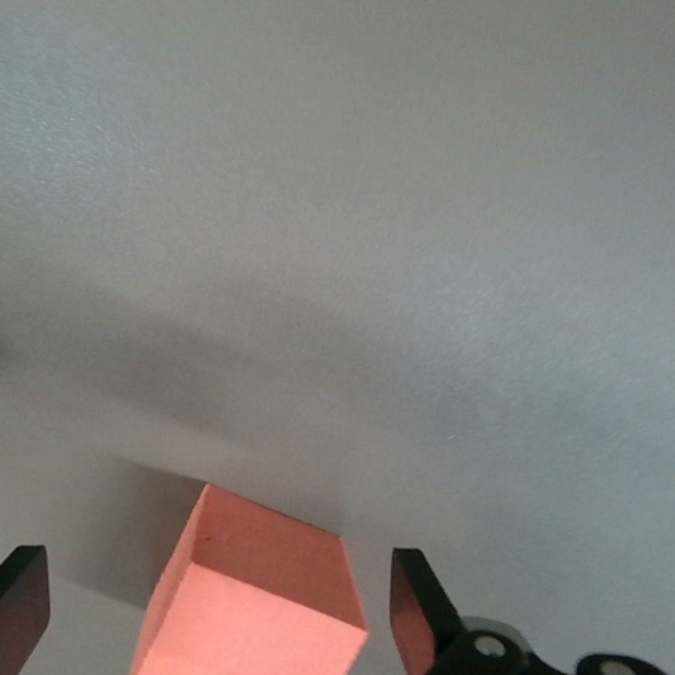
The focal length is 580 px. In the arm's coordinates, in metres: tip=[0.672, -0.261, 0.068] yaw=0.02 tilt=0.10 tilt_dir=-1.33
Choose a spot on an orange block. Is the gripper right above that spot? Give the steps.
Orange block: pixel (251, 618)
Spot straight below the gripper: (224, 504)
Offset right in the picture ≈ 0.010 m
Offset up in the picture ≈ -0.022 m
Picture right, in the arm's axes = (cos(yaw), sin(yaw)) = (cos(0.02), sin(0.02)) = (1.000, 0.020)
Picture up, in the arm's axes = (-sin(yaw), cos(yaw)) = (-0.020, 1.000)
Move = offset right × picture right + offset up × picture up = 0.010 × (1.000, 0.020) + (-0.022) × (-0.020, 1.000) = (0.010, -0.022) m
New position = tip + move = (0.672, -0.261) + (0.010, -0.022) = (0.682, -0.283) m
Length of the move = √(0.010² + (-0.022)²) = 0.024 m
Lined up (within 0.02 m)? 0.024 ≥ 0.02, so no
